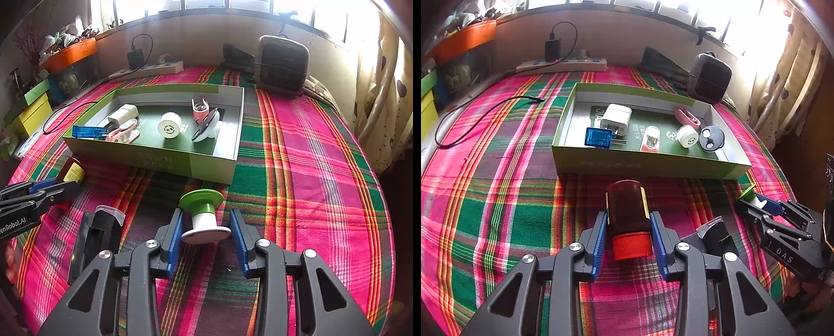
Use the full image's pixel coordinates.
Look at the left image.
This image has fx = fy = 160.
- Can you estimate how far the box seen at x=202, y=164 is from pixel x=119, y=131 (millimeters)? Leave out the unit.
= 120
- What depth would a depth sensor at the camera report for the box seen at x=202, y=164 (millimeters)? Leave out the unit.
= 134
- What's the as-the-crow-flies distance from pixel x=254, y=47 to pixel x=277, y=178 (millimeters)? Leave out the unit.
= 457
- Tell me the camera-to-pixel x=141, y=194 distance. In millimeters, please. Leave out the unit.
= 143
